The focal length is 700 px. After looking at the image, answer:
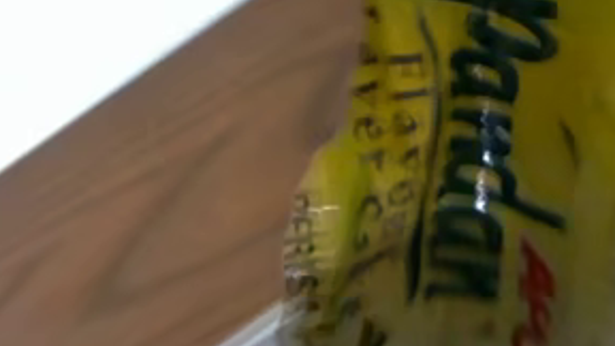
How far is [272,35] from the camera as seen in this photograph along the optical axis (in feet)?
1.193

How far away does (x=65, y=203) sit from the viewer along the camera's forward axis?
15.36 inches

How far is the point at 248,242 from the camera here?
32.7cm

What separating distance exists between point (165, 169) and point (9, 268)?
0.102 m

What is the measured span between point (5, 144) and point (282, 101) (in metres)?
0.160

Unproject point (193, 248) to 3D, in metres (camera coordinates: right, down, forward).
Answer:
(-0.052, 0.036, 0.341)

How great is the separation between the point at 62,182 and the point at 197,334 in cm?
12.7

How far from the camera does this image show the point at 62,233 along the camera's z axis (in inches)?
15.11

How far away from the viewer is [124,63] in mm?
387

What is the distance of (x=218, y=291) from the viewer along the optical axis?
1.068 feet

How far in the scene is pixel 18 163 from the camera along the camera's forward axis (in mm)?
417

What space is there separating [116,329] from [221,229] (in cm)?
7.0

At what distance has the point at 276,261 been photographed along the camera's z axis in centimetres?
31.7

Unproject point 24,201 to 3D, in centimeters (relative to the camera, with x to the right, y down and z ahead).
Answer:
(-14.9, 1.6, 40.5)

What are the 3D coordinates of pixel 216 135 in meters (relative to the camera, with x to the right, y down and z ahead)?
(-0.043, -0.018, 0.358)

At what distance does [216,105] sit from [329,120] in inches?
2.63

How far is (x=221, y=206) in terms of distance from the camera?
1.121 feet

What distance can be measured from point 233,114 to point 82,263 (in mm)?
107
